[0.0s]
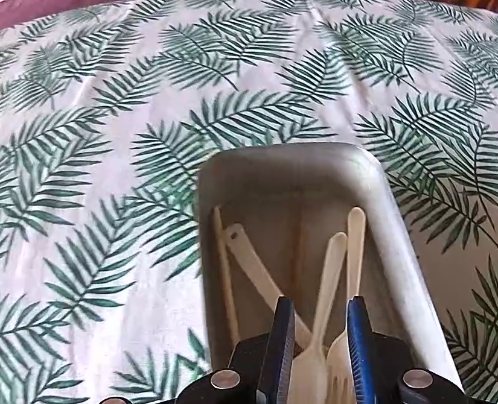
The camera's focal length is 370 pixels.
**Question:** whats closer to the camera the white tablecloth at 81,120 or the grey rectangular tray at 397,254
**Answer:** the grey rectangular tray

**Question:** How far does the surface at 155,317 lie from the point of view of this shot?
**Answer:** 23.4 cm

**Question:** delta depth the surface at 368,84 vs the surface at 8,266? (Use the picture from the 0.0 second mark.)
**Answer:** 13.2 cm

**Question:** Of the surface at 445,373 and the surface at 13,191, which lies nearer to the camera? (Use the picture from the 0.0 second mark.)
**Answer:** the surface at 445,373

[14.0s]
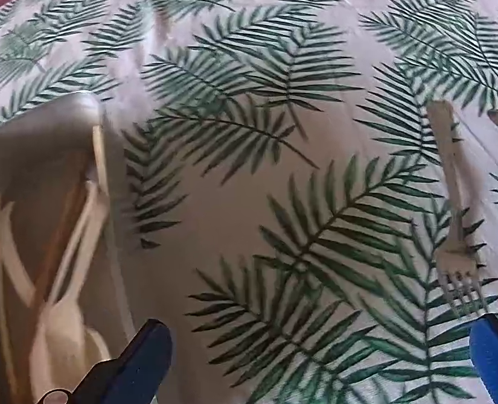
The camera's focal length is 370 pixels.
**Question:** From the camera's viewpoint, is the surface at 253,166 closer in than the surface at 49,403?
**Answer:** no

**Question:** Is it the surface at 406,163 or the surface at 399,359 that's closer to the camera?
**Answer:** the surface at 399,359

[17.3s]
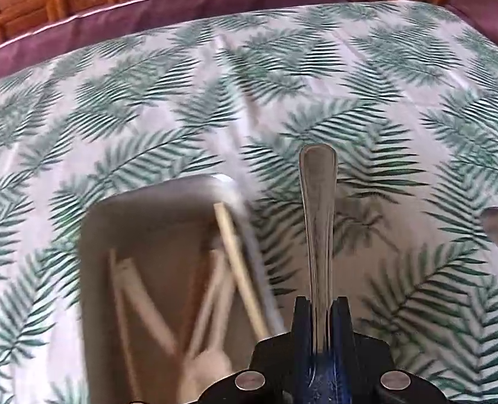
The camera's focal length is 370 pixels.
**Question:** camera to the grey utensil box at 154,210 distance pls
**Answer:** 29.0 cm

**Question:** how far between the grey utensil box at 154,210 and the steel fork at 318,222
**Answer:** 17.8 cm

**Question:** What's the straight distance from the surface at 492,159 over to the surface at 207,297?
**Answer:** 33.3 cm

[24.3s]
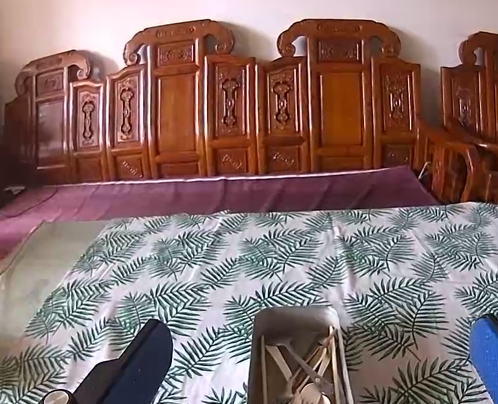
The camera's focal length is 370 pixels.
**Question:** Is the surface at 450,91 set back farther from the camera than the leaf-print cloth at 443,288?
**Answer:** yes

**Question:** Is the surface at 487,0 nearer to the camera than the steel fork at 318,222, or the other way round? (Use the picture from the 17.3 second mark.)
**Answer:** the steel fork at 318,222

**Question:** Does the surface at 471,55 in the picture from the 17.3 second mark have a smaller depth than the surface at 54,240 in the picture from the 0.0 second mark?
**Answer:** no

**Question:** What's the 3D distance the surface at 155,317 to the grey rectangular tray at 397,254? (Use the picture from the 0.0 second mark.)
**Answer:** 16.2 cm

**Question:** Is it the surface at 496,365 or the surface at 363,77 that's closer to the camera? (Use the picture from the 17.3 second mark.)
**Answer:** the surface at 496,365

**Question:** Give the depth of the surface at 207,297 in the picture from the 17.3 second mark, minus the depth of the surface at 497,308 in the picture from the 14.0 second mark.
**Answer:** 8.6 cm

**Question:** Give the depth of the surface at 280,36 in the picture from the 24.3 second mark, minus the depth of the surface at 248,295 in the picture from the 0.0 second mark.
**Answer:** 122.4 cm

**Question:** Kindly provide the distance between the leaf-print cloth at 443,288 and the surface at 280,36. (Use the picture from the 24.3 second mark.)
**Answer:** 124.3 cm

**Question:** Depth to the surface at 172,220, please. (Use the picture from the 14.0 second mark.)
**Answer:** 22.2 cm

